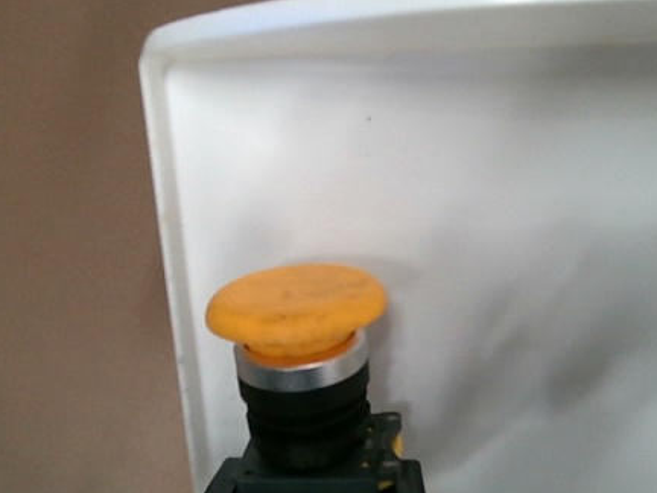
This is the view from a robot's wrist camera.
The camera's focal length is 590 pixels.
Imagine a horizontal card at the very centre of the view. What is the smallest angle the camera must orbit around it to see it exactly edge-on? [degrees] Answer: 72 deg
